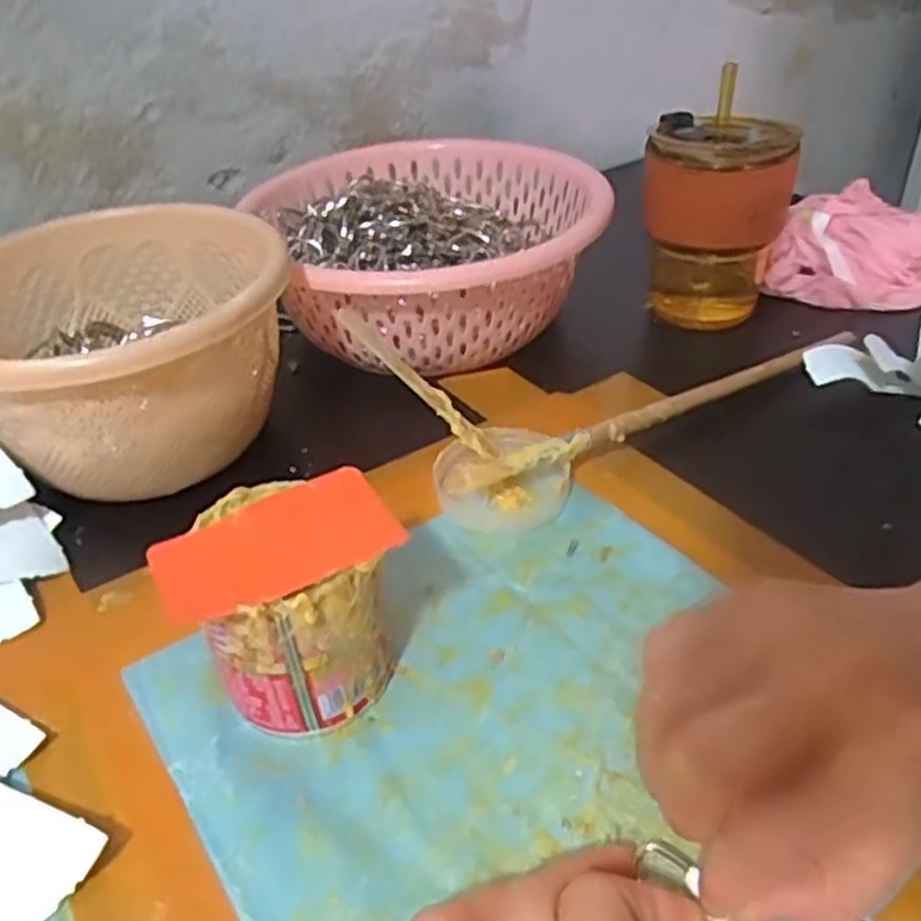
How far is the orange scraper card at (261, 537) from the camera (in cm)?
28.4
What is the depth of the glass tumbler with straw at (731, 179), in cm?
51.3
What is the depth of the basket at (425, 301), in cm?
54.0
